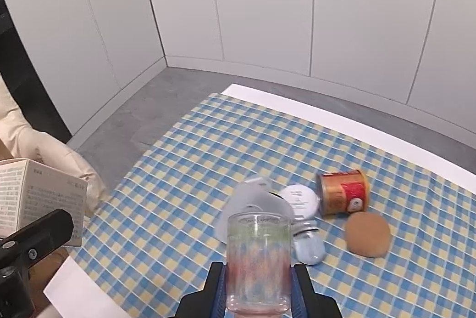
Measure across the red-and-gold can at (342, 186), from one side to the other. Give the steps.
Actual size ≈ 5.1 cm
Edge pixels: (340, 172), (346, 212)
Size in the image = √((346 - 340)² + (212 - 172)²) = 40 px
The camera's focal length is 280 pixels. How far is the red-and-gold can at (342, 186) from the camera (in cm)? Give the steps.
Distance = focal length × actual size / size in the image = 280 × 5.1 / 40 = 35.7 cm
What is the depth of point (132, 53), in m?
1.256
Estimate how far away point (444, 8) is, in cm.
66.1
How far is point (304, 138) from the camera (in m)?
0.458
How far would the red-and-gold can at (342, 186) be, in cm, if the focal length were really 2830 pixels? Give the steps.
Distance = focal length × actual size / size in the image = 2830 × 5.1 / 40 = 360.8 cm
